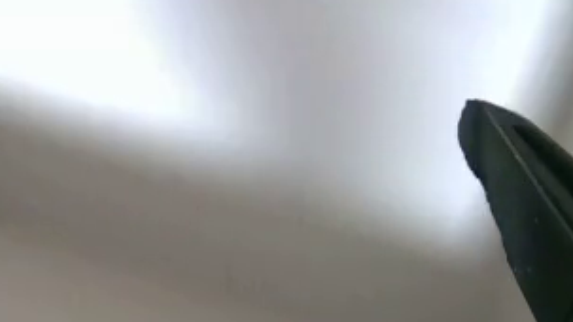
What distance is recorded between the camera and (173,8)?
1.065ft

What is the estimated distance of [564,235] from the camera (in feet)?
0.332

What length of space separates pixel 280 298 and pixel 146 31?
16.9 cm

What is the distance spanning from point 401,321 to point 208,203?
128mm

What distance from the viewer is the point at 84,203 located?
344mm

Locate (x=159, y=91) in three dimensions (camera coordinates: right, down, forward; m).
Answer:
(-0.070, -0.038, 0.331)

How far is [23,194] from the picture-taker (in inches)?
13.51

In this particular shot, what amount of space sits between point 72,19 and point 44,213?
113 mm

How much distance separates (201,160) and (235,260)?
6.2 cm

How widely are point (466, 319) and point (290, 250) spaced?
0.328ft

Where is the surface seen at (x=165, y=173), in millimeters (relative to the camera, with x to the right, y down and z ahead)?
(-68, 7, 341)

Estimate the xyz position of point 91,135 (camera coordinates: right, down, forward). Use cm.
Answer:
(-11.0, -1.4, 33.5)

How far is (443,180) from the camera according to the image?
352 mm

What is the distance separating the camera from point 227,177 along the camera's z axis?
0.345m

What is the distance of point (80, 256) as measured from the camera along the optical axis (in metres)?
0.347

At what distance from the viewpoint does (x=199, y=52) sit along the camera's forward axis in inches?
12.99

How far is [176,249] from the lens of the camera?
35.5cm

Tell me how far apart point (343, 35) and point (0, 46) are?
18.9 centimetres
